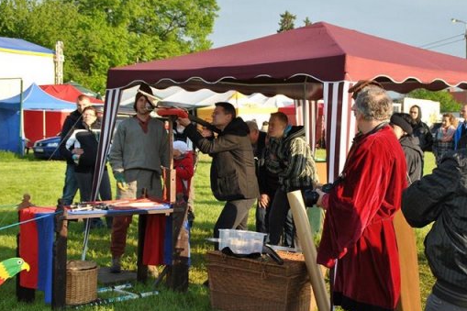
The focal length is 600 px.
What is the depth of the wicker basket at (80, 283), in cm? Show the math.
Endpoints: (81, 260), (81, 304)
True size ≈ 35.2 cm
Apparent size = 304 − 260 = 44 px
Depth = focal length × true size / apparent size = 600 × 35.2 / 44 = 480.0 cm
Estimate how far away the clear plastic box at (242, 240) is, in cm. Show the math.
Endpoints: (218, 239), (264, 243)
True size ≈ 36.6 cm
Apparent size = √((264 − 218)² + (243 − 239)²) = 46 px
Depth = focal length × true size / apparent size = 600 × 36.6 / 46 = 477.4 cm
